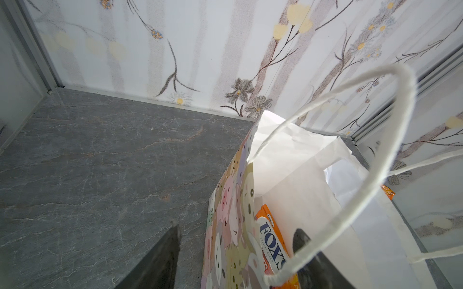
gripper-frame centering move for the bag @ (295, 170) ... right by 10.0 cm, then down by 7.1 cm
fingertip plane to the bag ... 16.0 cm
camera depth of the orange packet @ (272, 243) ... 28.3 cm
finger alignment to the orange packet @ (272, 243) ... right by 6.5 cm, then down by 18.7 cm
